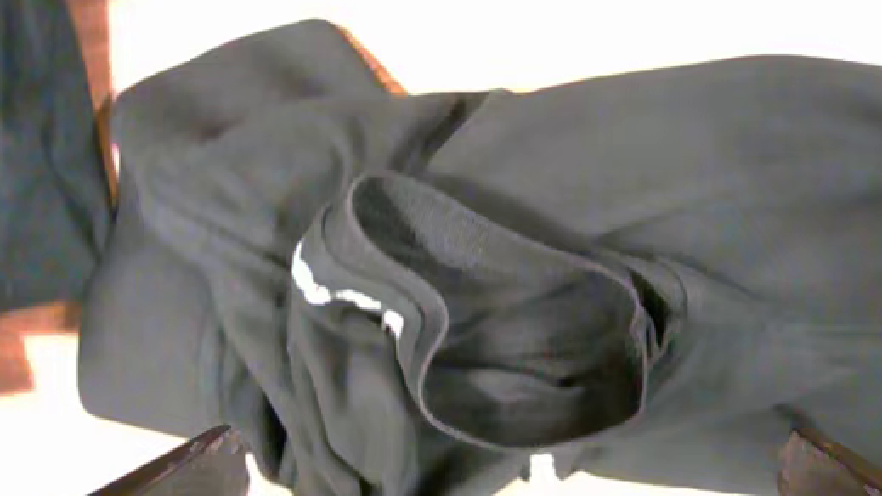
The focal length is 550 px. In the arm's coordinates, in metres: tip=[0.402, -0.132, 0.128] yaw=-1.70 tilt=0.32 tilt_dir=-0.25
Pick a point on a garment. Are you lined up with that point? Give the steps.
Garment: pixel (624, 269)
Going straight down, the gripper lands at: (502, 301)
Gap right in the picture ≈ 0.048 m
Gap up in the picture ≈ 0.012 m
Picture right, in the arm's axes = (cos(yaw), sin(yaw)) = (cos(-1.70), sin(-1.70)) = (-0.129, -0.992)
Picture up, in the arm's axes = (-sin(yaw), cos(yaw)) = (0.992, -0.129)
Move = gap right * picture right + gap up * picture up = 0.048 * (-0.129, -0.992) + 0.012 * (0.992, -0.129) = (0.006, -0.049) m
Target = tip + move = (0.402, -0.132) + (0.006, -0.049) = (0.408, -0.181) m
Length of the move = sqrt(0.006^2 + (-0.049)^2) = 0.049 m
Lined up (within 0.02 m)? 0.049 >= 0.02, so no
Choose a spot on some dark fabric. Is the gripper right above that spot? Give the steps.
Dark fabric: pixel (43, 214)
Going straight down, the gripper lands at: (502, 301)
Gap right in the picture ≈ -0.169 m
Gap up in the picture ≈ 0.034 m
Picture right, in the arm's axes = (cos(yaw), sin(yaw)) = (cos(-1.70), sin(-1.70)) = (-0.129, -0.992)
Picture up, in the arm's axes = (-sin(yaw), cos(yaw)) = (0.992, -0.129)
Move = gap right * picture right + gap up * picture up = -0.169 * (-0.129, -0.992) + 0.034 * (0.992, -0.129) = (0.056, 0.163) m
Target = tip + move = (0.402, -0.132) + (0.056, 0.163) = (0.458, 0.031) m
Length of the move = sqrt(0.056^2 + 0.163^2) = 0.172 m
Lined up (within 0.02 m)? 0.172 >= 0.02, so no
